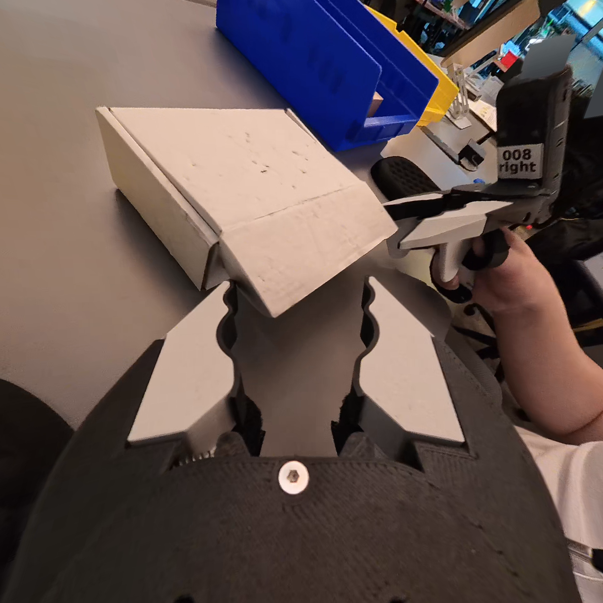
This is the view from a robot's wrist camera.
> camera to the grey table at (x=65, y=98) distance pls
About 19.9cm.
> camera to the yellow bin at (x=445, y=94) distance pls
About 68.4cm.
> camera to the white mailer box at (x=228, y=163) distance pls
About 15.8cm.
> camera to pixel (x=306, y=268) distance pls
About 14.9cm.
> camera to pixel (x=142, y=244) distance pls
About 17.1cm.
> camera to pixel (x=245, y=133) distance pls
About 18.1cm.
